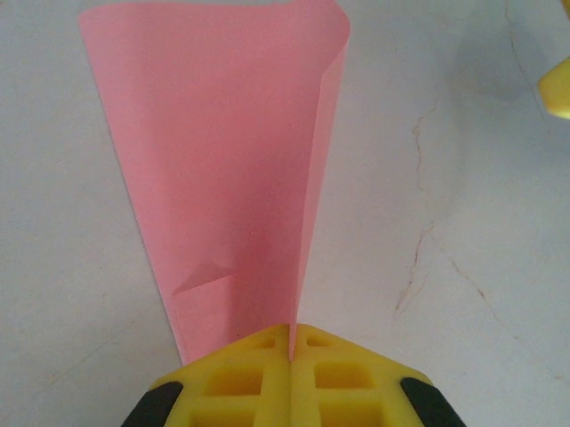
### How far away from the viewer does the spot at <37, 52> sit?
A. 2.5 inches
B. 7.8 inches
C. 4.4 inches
C

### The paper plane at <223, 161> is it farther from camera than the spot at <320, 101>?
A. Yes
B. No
B

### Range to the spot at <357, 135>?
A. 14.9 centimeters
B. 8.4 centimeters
A

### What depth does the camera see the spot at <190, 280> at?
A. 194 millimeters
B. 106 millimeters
B

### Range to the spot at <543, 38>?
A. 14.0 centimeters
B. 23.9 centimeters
B

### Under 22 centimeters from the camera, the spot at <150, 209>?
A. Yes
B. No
A

